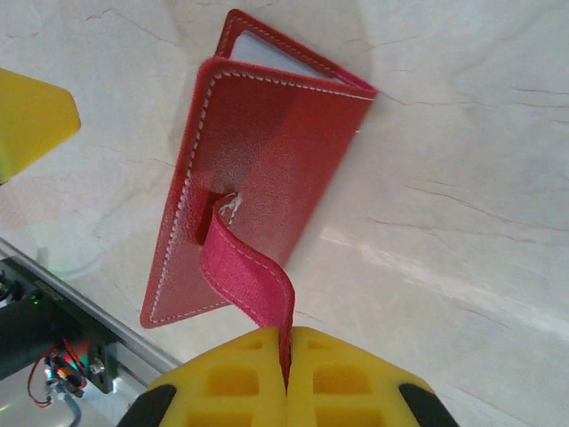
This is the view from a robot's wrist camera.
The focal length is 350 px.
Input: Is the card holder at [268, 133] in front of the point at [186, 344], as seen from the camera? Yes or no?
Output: yes
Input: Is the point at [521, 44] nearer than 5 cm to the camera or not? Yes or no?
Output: no
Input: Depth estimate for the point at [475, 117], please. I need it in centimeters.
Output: 12.4 cm
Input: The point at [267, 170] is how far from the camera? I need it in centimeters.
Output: 11.9 cm
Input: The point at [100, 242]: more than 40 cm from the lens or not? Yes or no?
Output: no
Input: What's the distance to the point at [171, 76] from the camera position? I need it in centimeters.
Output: 19.6 cm
